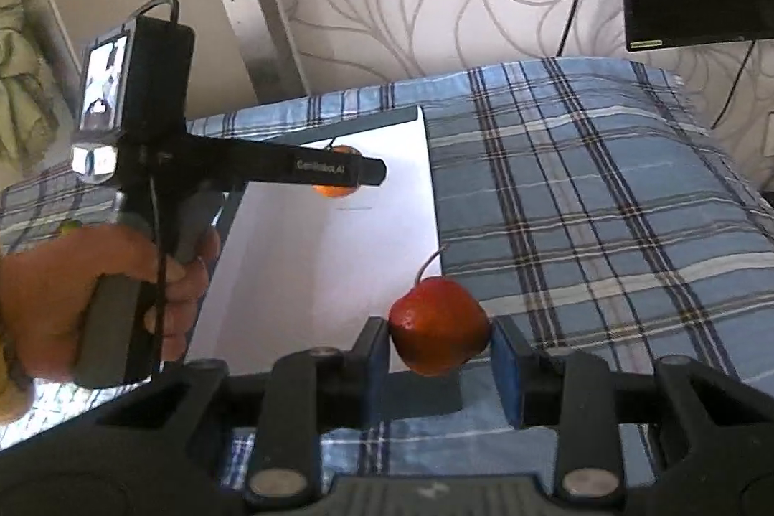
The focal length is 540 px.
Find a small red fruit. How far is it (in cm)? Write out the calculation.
Position in the image: (441, 326)
Endpoints: (409, 291), (464, 362)
Size in the image = sqrt((464 - 409)**2 + (362 - 291)**2) = 90 px
Physical size ~ 2.4 cm
Depth = focal length * physical size / size in the image = 540 * 2.4 / 90 = 14.4 cm
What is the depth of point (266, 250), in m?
0.417
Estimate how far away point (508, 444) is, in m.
0.243
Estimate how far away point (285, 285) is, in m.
0.379
